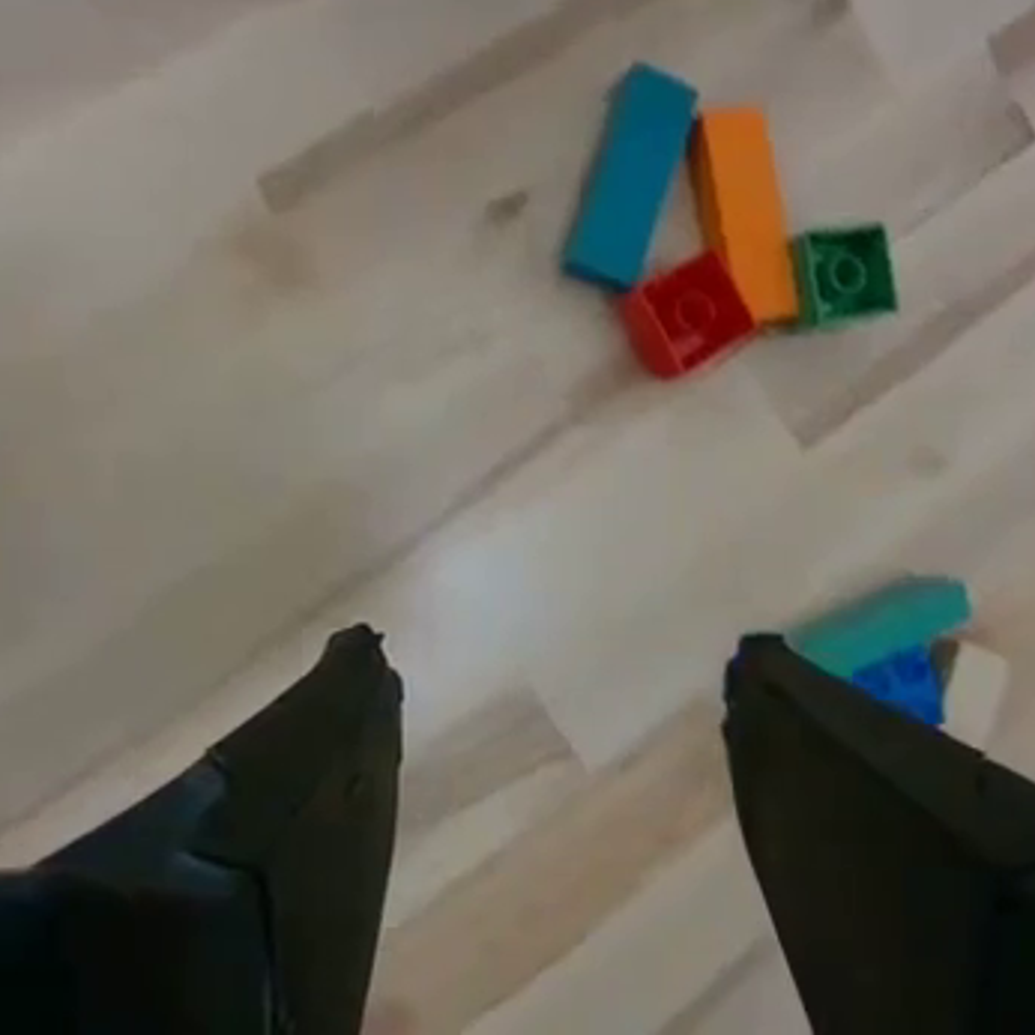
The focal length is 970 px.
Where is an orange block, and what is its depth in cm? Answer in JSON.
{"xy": [731, 157], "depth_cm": 32.5}
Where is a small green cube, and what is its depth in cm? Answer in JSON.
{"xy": [845, 270], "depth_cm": 33.3}
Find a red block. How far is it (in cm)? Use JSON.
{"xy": [686, 315], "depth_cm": 32.1}
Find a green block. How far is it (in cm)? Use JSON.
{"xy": [919, 611], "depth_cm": 33.0}
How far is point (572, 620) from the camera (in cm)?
32.5
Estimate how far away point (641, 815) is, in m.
0.330
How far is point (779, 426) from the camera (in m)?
0.343
